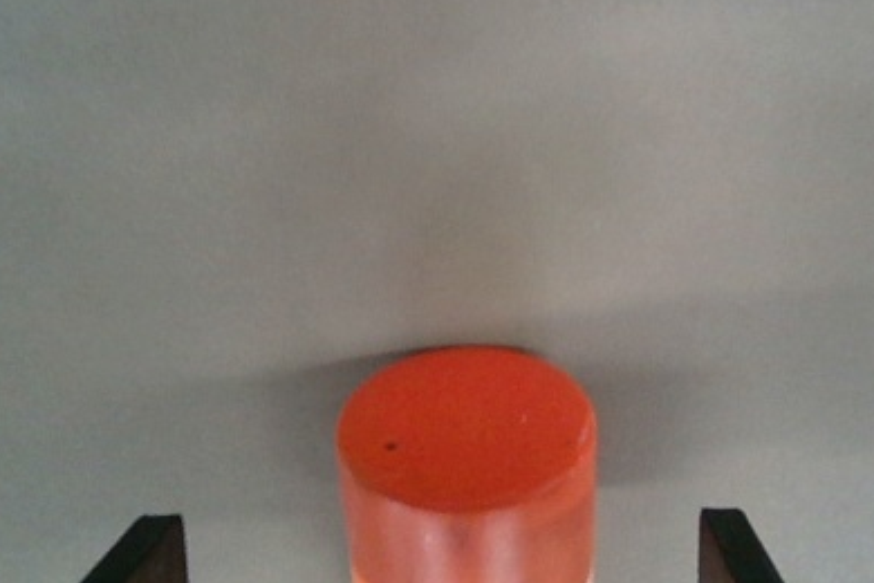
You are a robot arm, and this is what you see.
- Up or down in image to aim the jaws at the orange cylinder at (467, 519): up
- the orange cylinder at (467, 519) depth value (cm): 14
